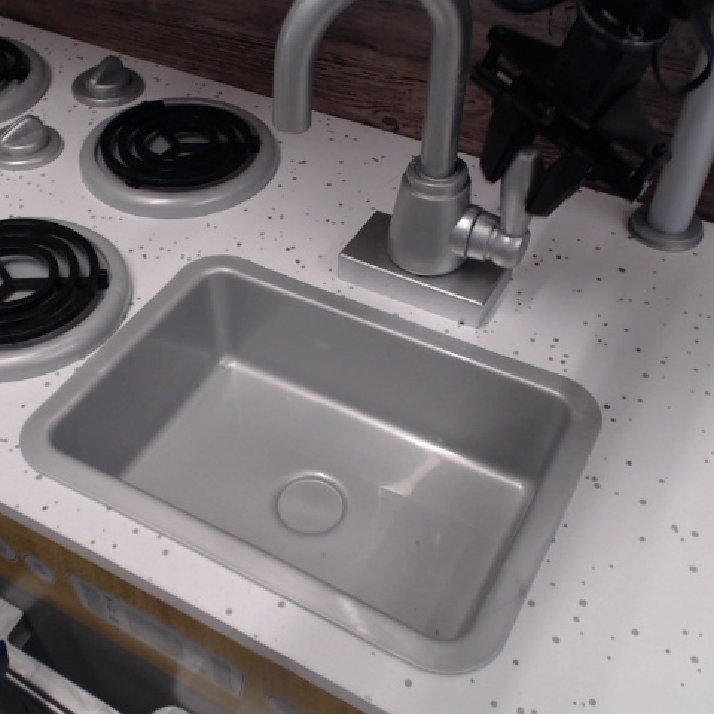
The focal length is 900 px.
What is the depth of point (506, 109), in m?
0.431
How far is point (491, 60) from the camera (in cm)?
43.6
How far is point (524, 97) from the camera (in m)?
0.429
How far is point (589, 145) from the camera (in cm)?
41.9
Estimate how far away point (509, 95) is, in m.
0.428
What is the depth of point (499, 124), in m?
0.439
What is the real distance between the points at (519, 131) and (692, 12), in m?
0.097
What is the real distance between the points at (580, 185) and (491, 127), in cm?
5.3
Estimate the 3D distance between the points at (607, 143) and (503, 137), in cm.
5.0
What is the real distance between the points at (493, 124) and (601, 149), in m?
0.054
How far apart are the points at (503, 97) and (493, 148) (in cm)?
2.9
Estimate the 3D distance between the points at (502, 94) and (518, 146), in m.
0.033
